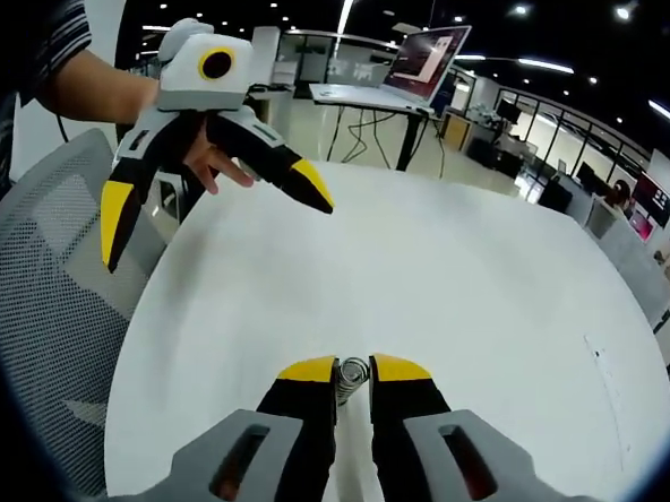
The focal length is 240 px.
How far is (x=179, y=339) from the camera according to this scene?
159 mm

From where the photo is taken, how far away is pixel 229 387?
141mm

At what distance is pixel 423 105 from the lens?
1.427 feet

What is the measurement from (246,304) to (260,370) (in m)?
0.06

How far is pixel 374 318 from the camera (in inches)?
8.14

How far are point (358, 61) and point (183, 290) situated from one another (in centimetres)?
603.7

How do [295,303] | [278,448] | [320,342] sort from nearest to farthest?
[278,448]
[320,342]
[295,303]

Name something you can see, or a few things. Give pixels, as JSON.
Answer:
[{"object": "mesh chair", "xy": [53, 326]}]

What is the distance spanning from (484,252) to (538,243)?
21.1cm

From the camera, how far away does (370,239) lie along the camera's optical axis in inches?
11.68

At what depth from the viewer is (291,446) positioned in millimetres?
44

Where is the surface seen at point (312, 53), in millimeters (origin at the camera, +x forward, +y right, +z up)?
(4180, -575, 4595)

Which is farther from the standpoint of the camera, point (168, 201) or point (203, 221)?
point (168, 201)

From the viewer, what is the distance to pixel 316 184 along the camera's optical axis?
17.9 centimetres

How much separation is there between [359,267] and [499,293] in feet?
0.61

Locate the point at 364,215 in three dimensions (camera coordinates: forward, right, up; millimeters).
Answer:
(337, 42, 51)

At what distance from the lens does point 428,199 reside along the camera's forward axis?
16.40 inches

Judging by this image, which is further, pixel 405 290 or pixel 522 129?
pixel 522 129
